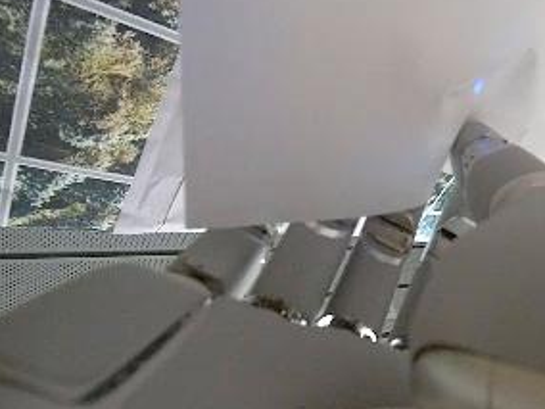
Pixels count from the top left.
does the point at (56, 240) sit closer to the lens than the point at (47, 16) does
No.

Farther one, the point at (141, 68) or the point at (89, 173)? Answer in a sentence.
Of the point at (141, 68) and the point at (89, 173), the one farther from the camera is the point at (89, 173).

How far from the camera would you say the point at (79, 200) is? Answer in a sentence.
From the lens, the point at (79, 200) is about 646 millimetres away.

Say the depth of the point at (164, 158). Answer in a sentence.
From where the picture was taken, the point at (164, 158) is about 623 millimetres away.

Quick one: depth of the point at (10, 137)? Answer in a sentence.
The distance from the camera to the point at (10, 137) is 567 millimetres.

